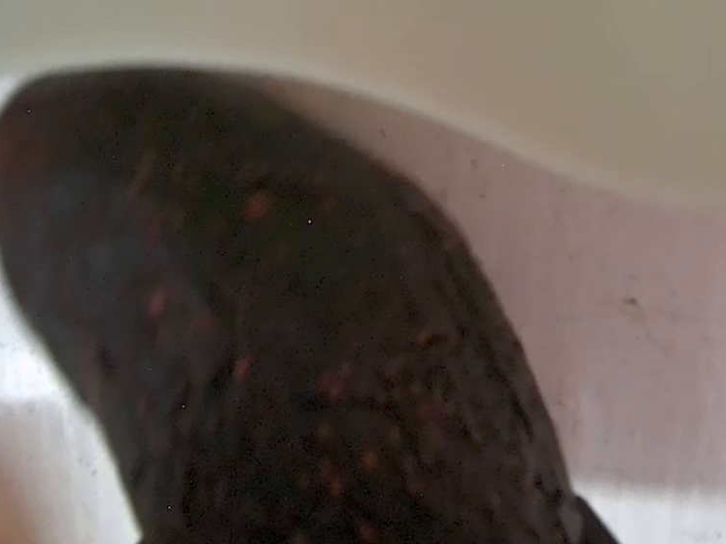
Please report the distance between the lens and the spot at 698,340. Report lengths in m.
Roughly 0.111 metres
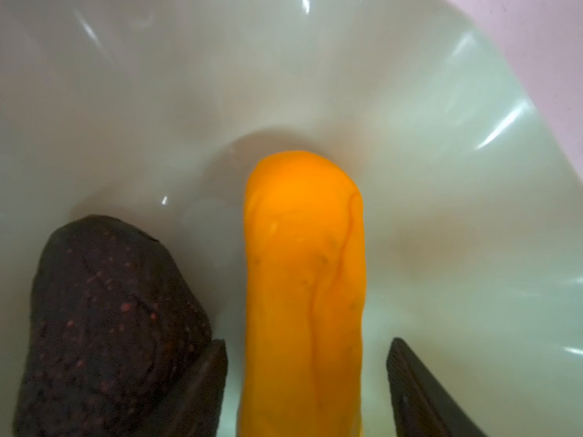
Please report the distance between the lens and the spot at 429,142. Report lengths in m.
Roughly 0.086 metres
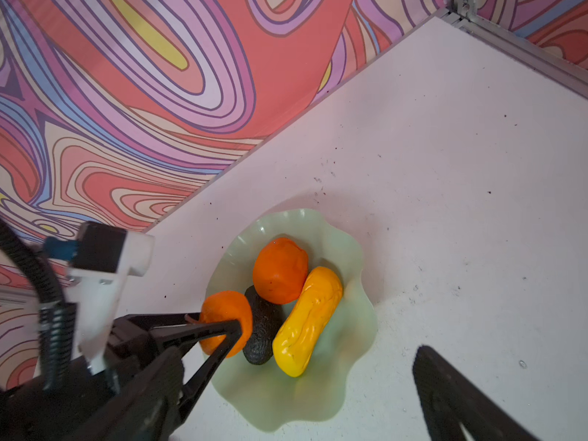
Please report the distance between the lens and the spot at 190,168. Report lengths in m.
Roughly 0.558 metres
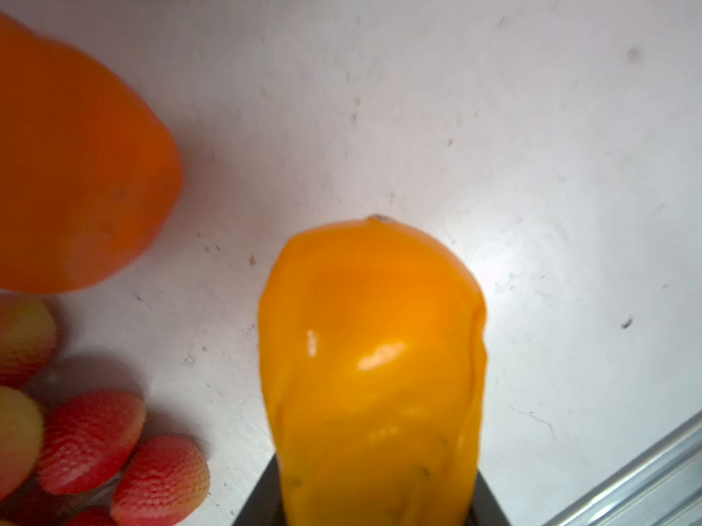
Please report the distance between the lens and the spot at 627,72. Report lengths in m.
Roughly 0.156 metres
